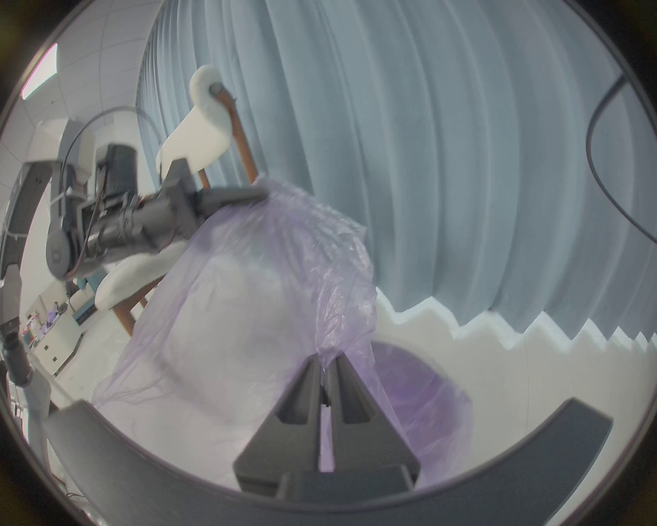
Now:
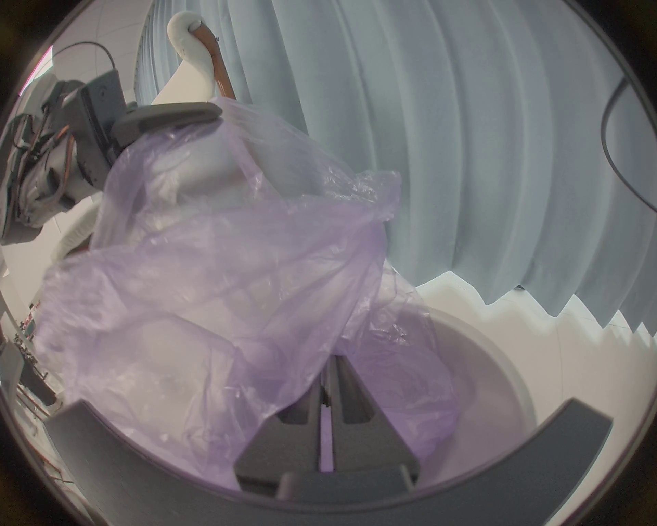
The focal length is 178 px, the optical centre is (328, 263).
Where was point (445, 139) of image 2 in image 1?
[423, 198]
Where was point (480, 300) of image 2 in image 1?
[455, 322]
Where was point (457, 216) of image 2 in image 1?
[434, 255]
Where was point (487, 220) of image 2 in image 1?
[457, 259]
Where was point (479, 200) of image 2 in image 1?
[451, 244]
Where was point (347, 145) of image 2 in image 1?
[345, 198]
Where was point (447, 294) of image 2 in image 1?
[428, 316]
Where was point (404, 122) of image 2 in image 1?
[391, 185]
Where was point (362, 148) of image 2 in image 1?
[357, 200]
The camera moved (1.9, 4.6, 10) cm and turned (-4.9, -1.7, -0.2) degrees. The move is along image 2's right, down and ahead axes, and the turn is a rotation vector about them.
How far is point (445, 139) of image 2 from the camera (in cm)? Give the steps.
Same point in image 1: (423, 198)
Lens distortion: too large to triangulate
Estimated depth ~ 24.3 cm
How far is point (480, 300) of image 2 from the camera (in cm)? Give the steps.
Same point in image 1: (455, 322)
Lens distortion: too large to triangulate
Estimated depth ~ 36.1 cm
